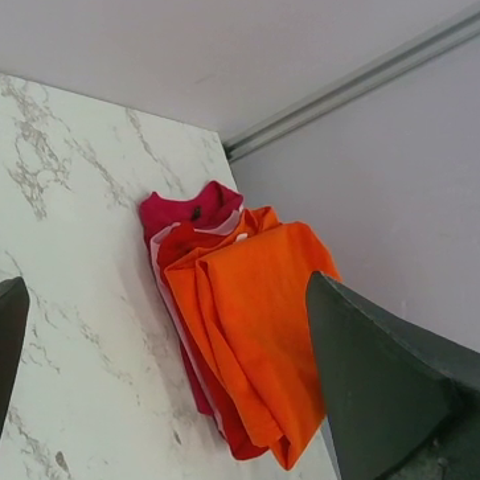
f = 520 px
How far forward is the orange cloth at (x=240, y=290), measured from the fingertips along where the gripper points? 6.8 in
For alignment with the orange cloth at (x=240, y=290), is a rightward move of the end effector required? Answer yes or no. Yes
